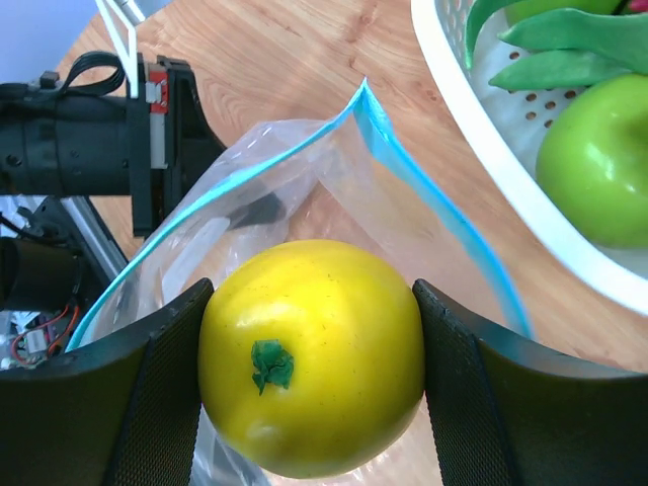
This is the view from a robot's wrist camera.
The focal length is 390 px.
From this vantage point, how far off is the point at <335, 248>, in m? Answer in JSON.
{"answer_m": 0.123}
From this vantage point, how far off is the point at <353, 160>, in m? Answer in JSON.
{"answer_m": 0.278}
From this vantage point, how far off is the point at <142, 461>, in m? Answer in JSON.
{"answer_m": 0.083}
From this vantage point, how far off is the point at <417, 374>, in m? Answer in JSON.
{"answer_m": 0.113}
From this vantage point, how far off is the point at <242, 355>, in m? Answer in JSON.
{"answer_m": 0.100}
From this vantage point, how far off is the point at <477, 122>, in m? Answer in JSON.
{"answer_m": 0.169}
